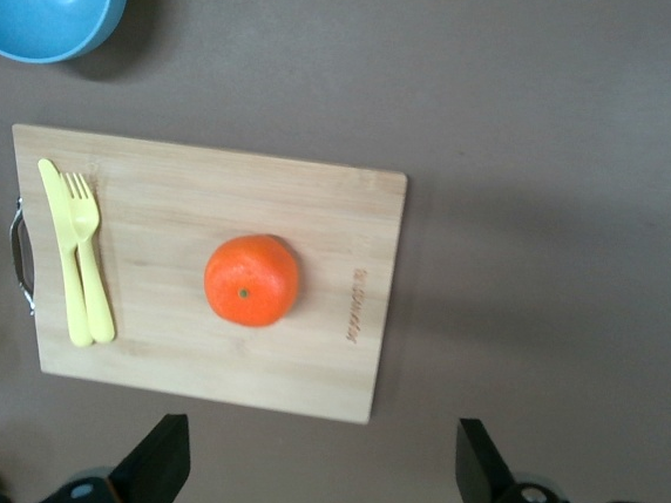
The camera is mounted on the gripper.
### distance camera the orange
No need to be exact. Write numbers in words.
thirty-four centimetres

### Can the hand, opened 4.6 centimetres, get around the orange?
no

